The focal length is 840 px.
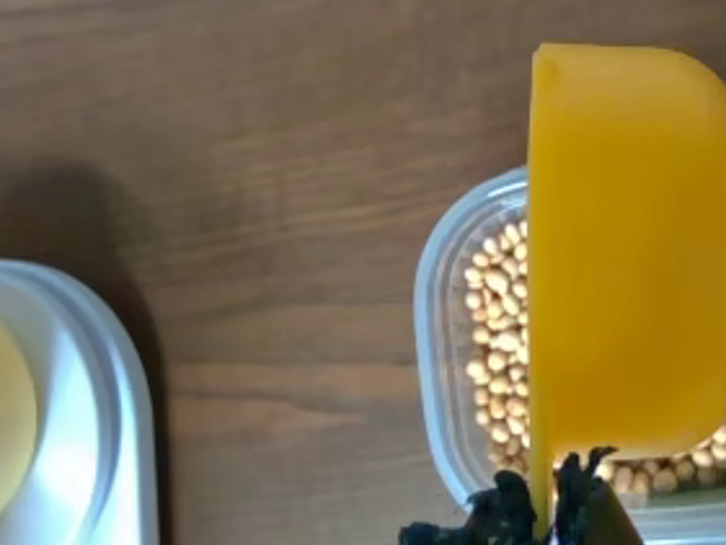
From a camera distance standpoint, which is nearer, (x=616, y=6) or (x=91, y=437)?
(x=616, y=6)

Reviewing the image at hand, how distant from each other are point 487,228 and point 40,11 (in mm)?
278

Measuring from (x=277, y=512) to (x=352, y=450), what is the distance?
42mm

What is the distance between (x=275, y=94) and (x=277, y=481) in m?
0.166

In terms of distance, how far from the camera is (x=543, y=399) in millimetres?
91

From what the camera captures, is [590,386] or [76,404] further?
[76,404]

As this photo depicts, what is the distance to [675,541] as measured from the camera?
0.238 meters

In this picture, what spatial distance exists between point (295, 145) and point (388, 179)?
0.046 meters

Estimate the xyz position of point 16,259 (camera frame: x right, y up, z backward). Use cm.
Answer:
(-15.8, 0.6, -42.8)

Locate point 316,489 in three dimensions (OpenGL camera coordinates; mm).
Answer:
(-17, -89, -355)

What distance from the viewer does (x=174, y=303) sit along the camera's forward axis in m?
0.390

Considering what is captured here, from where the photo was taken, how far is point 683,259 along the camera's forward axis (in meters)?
0.091

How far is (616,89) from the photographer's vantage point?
99 millimetres

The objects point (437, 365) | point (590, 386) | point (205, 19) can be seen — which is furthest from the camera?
point (205, 19)

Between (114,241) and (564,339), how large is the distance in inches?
13.50

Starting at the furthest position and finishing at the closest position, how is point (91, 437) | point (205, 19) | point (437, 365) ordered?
point (205, 19) > point (91, 437) > point (437, 365)

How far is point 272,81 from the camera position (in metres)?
0.379

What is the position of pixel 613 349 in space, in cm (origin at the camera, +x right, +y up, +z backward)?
(2.8, -0.9, -9.0)

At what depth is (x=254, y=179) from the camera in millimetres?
379

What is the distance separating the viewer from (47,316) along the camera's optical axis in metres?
0.370

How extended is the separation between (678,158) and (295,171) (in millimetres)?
286

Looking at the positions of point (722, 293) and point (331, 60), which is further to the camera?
point (331, 60)

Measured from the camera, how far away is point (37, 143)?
428 millimetres
